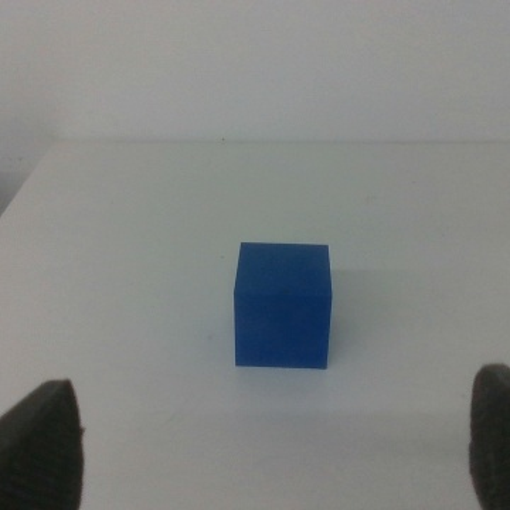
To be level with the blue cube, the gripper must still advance 0.20 metres.
